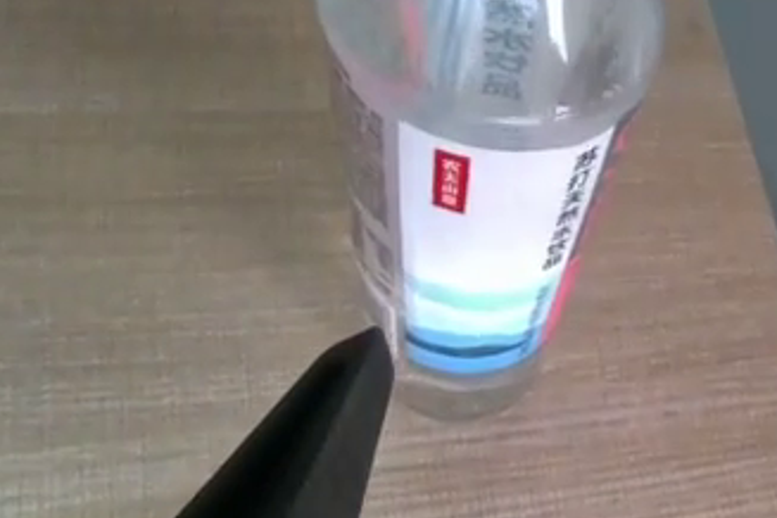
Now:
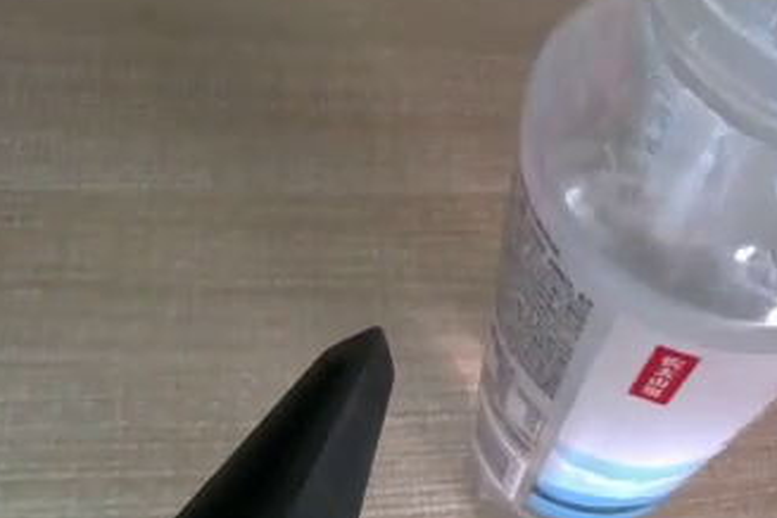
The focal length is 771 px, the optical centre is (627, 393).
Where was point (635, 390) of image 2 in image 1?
[436, 201]
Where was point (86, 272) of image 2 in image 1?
[5, 187]
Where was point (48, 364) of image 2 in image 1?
out of view
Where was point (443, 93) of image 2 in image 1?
hidden
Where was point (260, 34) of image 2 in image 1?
out of view
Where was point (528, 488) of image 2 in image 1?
[403, 337]
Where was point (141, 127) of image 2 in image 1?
[47, 53]
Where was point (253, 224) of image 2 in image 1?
[161, 140]
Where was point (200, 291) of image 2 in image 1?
[115, 201]
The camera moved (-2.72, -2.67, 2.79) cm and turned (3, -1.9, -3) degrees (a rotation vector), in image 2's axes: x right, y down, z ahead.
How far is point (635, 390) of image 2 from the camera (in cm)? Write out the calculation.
In image 1: (436, 201)
Lens distortion: small
With the camera's turn undone = (436, 201) rotated by (-3, 1.9, 3) degrees = (474, 236)
Parallax in x = 474 - 635 = -161 px
Pixels from centre = 474 - 627 = -153 px
Depth = (focal length * move right - pixels from centre * move ahead) / parallax = (771 * (-2.72) - (-153) * 2.79) / (-161) = (-2097.12 - (-426.87)) / (-161) = -1670.25 / (-161) = 10.4 cm
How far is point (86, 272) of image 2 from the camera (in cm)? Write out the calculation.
In image 1: (5, 187)
Lens distortion: too large to triangulate
Estimated depth: about 21.7 cm
